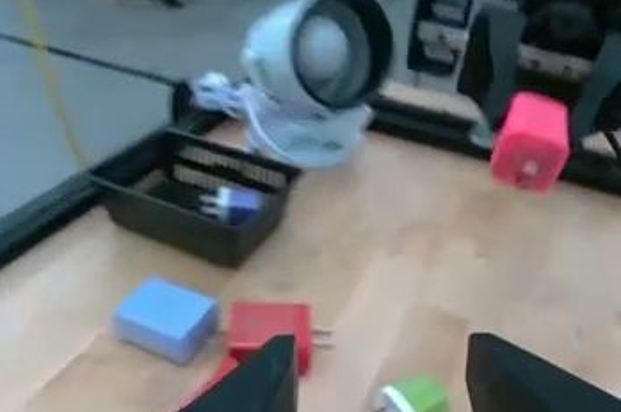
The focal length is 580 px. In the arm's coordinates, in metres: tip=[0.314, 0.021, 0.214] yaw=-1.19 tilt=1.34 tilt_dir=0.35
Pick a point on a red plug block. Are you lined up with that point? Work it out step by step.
Red plug block: pixel (532, 148)
Going straight down, the gripper lands: below the picture
Error right in the picture: about 0.098 m
Error up in the picture: about 0.191 m
Picture right, in the arm's axes = (cos(yaw), sin(yaw)) = (cos(-1.19), sin(-1.19)) = (0.372, -0.928)
Picture up, in the arm's axes = (-sin(yaw), cos(yaw)) = (0.928, 0.372)
Move = error right * picture right + error up * picture up = 0.098 * (0.372, -0.928) + 0.191 * (0.928, 0.372) = (0.214, -0.020) m
Target = tip + move = (0.314, 0.021) + (0.214, -0.020) = (0.528, 0.001) m
Length of the move = sqrt(0.214^2 + (-0.020)^2) = 0.215 m
Lined up (within 0.02 m)? 0.215 >= 0.02, so no
